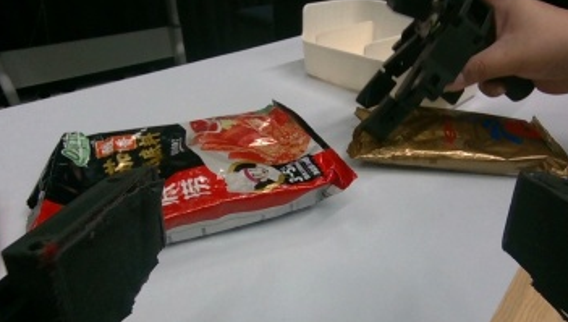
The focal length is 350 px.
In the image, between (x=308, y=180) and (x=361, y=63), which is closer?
(x=308, y=180)

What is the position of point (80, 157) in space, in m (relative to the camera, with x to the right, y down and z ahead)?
(-0.161, -0.002, 0.284)

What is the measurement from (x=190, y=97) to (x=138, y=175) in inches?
15.02

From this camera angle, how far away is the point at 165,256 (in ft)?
0.748

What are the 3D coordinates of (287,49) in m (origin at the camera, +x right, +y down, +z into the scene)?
(0.006, -0.199, 0.633)

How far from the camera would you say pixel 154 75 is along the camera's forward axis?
513mm

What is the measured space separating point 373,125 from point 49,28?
1.902 meters

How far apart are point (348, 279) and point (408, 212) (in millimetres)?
82

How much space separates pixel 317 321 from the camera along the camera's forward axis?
0.614 feet

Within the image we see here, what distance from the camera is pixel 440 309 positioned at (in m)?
0.191

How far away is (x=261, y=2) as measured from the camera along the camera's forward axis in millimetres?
2273

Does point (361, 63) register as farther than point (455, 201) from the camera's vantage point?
Yes

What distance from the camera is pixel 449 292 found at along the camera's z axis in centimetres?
20.1

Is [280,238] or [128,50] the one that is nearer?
[280,238]

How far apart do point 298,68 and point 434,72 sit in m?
0.303

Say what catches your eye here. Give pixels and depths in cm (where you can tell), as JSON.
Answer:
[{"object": "crinkled gold snack packet", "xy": [460, 139], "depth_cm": 30.4}, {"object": "white divided tray", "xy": [337, 46]}]

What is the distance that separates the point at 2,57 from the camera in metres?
1.424

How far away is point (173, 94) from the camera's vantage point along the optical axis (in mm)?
454
